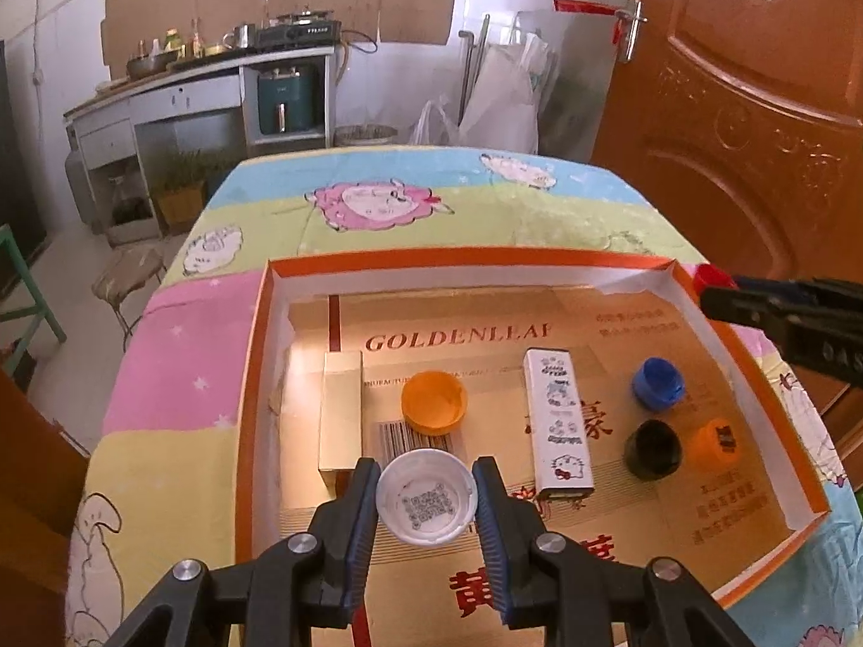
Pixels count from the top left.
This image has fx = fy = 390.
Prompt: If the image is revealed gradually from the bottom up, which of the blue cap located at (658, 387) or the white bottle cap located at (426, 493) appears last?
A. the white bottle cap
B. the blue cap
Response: B

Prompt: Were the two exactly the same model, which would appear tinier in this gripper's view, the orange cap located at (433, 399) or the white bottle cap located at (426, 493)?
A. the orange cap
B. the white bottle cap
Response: A

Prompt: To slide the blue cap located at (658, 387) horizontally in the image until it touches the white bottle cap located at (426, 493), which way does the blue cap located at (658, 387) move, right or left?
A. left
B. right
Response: A

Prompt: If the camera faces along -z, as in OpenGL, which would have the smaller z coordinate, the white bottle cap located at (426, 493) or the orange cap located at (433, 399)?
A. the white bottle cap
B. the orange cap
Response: B

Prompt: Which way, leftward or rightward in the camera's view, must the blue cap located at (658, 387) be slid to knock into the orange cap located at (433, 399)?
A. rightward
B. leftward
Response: B

